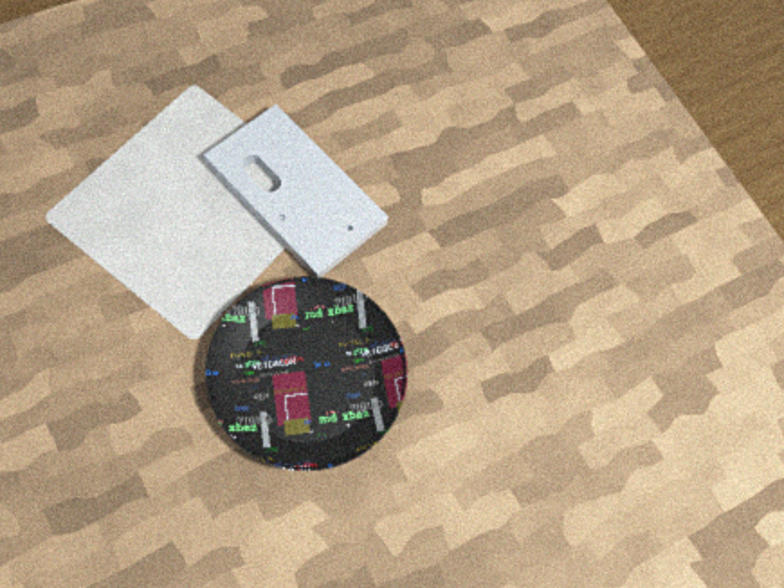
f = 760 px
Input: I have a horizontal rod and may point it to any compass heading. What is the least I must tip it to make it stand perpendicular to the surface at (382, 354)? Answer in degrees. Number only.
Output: 58
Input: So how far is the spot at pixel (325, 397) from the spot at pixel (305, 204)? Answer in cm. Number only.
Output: 23.3
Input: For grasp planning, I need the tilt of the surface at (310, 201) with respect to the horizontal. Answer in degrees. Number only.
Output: 0
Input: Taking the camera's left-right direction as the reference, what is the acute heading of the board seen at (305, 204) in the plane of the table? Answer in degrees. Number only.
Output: 46
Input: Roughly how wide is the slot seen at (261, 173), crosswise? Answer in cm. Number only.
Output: 2.6
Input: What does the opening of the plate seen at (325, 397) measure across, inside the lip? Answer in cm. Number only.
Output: 21.9
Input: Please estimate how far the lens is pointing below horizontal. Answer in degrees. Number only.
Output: 67
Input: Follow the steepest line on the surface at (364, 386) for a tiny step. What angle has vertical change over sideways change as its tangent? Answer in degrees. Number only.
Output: 2
